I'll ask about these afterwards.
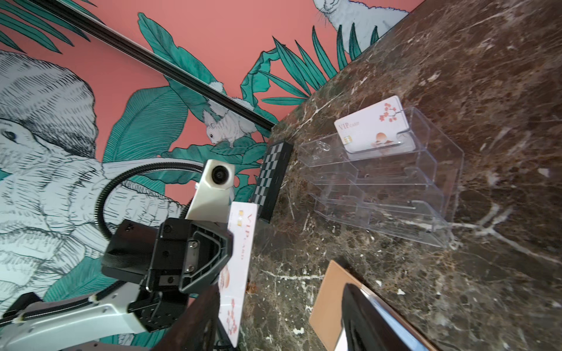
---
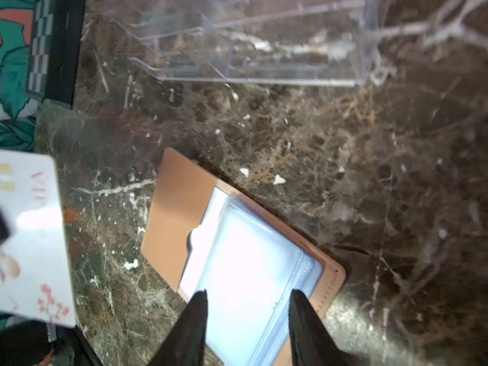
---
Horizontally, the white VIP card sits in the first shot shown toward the right.
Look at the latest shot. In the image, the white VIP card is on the left.
